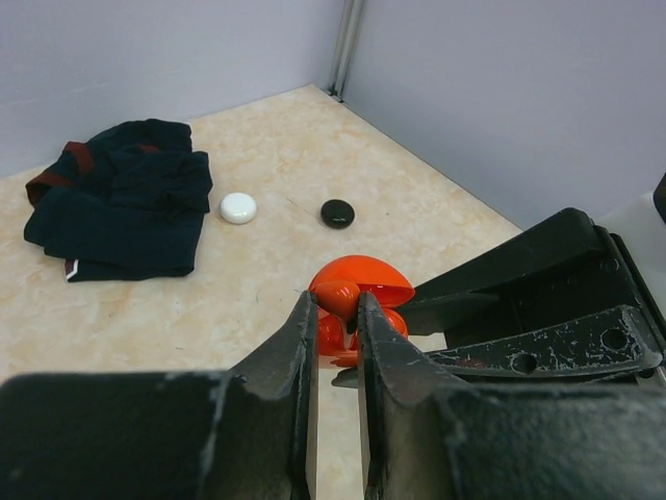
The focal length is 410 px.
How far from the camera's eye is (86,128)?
56.0cm

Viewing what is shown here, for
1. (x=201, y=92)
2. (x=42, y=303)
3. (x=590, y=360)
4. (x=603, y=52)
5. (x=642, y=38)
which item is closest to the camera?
(x=590, y=360)

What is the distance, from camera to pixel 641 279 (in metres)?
0.17

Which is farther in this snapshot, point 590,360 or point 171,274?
point 171,274

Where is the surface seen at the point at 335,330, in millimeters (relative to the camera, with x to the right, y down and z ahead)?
(-1, 31, 156)

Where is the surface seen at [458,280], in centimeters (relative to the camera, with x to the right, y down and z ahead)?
(5.5, 1.4, 18.6)

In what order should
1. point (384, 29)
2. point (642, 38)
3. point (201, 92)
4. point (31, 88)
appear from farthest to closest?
1. point (384, 29)
2. point (201, 92)
3. point (642, 38)
4. point (31, 88)

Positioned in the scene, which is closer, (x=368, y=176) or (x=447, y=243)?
(x=447, y=243)

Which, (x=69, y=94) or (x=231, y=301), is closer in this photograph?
(x=231, y=301)

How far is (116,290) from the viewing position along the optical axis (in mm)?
446

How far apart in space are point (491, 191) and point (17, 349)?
0.72 metres

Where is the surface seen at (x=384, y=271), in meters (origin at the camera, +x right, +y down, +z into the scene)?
(0.019, 0.008, 0.164)

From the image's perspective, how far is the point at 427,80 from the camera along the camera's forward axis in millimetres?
739

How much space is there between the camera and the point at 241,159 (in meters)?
0.64

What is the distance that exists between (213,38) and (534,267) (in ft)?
2.01

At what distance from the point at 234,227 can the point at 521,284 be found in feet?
1.39

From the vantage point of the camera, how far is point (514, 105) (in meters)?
0.65

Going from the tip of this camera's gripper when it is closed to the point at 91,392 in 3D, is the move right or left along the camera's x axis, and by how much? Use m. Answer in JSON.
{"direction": "left", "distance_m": 0.022}

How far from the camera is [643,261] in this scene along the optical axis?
16.6 cm

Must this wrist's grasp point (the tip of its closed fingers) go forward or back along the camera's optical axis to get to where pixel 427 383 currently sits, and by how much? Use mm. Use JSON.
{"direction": "back", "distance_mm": 75}

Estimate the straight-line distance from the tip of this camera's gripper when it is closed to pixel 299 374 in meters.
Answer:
0.07

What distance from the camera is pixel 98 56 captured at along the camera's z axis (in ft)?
1.68

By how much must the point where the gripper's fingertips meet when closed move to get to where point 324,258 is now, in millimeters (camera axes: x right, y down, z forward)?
(-20, -8, 389)

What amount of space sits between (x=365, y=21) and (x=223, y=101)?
12.46 inches

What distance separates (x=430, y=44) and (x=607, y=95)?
11.62 inches

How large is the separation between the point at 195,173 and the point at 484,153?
496mm

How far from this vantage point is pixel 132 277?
453 mm
